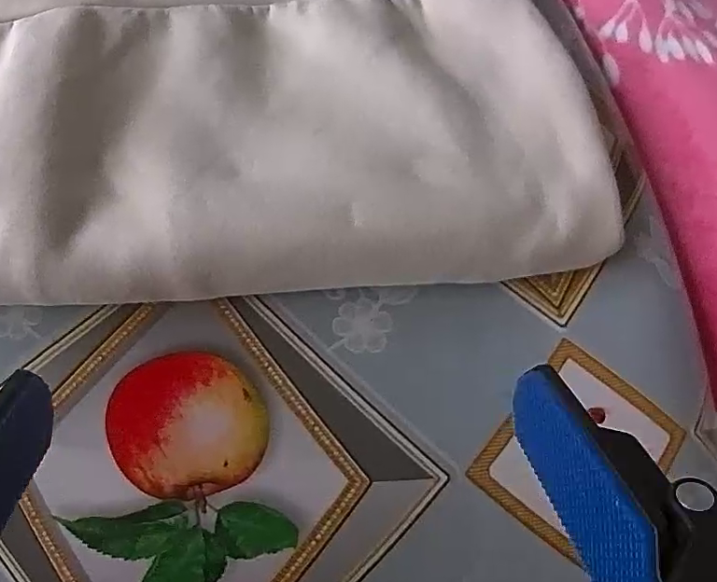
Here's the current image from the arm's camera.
What's the range from the camera to the surface at (125, 340)?
Roughly 20.0 centimetres
Which one is farther, camera-wise: the surface at (109, 429) or the surface at (274, 3)?
The surface at (274, 3)
Can you tell me whether the surface at (282, 547) or the surface at (665, 127) is closer to the camera?
The surface at (282, 547)
What's the range from the camera to the surface at (104, 546)?
Roughly 16.4 centimetres
